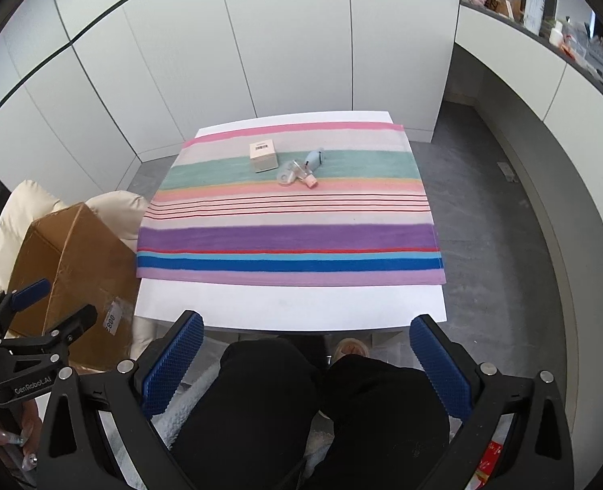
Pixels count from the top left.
How much farther the surface at (344, 128) is than the surface at (134, 219) from the camera: 8 centimeters.
The surface at (399, 119) is farther from the camera than the surface at (378, 219) by 63 centimeters.
The picture puts the surface at (411, 121) at a depth of 103 centimeters.
The picture puts the surface at (511, 269) at a depth of 76 centimeters.
The straight-line distance between the surface at (344, 128) and the surface at (134, 219) is 54 centimeters.
From where the picture was taken, the surface at (235, 100) is about 101 centimeters away.
The actual distance between the surface at (235, 100) and the surface at (399, 119) is close to 80 centimeters.
